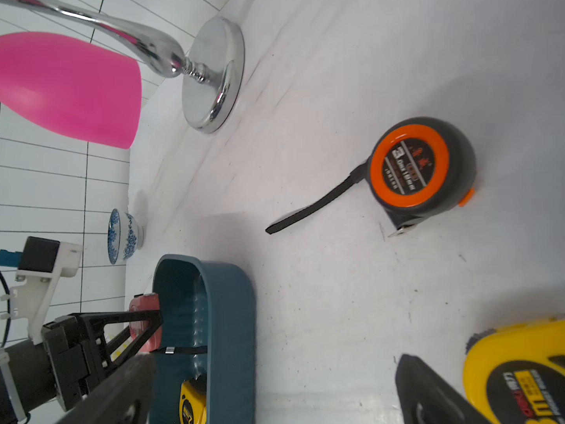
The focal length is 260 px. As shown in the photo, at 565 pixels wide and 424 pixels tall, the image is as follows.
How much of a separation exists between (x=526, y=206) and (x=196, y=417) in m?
0.382

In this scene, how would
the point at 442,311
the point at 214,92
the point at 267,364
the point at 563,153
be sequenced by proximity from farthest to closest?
the point at 214,92 → the point at 267,364 → the point at 442,311 → the point at 563,153

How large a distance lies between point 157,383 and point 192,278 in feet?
0.452

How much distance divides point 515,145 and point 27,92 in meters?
0.332

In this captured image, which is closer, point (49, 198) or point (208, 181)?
point (208, 181)

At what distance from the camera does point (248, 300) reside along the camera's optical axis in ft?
0.941

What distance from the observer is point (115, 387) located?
7.2 cm

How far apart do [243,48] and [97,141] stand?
0.212m

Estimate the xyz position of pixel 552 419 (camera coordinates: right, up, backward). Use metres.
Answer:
(0.116, -0.084, -0.114)

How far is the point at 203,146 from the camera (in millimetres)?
419

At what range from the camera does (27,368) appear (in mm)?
194

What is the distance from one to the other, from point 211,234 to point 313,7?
283 millimetres

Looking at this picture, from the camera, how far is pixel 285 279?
0.881 feet

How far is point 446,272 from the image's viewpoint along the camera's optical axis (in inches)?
6.64

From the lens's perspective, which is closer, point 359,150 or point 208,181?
point 359,150

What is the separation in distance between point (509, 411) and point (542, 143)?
0.125 m

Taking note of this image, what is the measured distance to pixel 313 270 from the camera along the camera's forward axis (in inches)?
9.60

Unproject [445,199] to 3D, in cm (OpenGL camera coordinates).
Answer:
(8.8, 0.6, -14.6)

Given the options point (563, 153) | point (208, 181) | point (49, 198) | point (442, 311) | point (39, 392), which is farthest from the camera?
point (49, 198)

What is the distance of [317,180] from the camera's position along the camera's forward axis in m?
0.248

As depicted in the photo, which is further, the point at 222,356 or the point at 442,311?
the point at 222,356

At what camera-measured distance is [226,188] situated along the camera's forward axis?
0.360 m

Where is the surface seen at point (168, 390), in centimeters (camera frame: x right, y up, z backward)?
(-16.0, -23.3, -35.5)
